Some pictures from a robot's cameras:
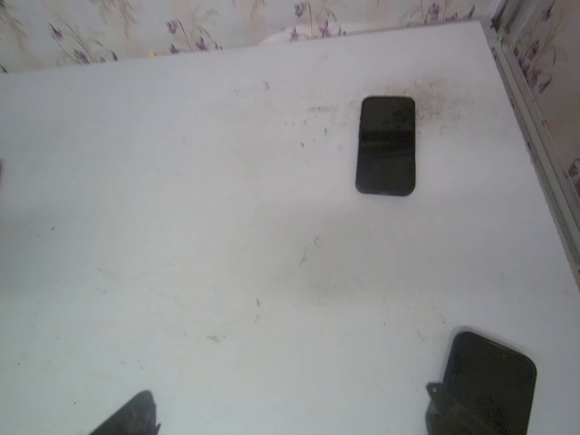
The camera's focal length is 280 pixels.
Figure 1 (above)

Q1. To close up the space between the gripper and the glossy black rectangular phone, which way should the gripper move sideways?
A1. right

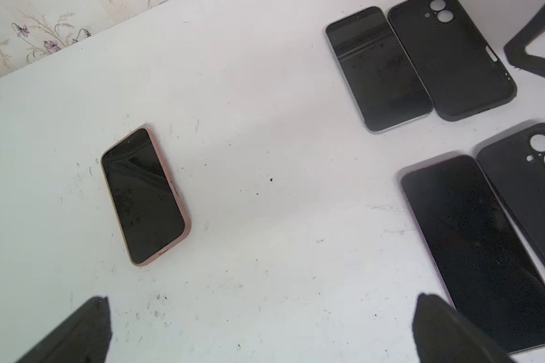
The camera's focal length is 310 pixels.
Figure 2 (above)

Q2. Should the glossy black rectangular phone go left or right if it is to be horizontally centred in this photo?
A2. right

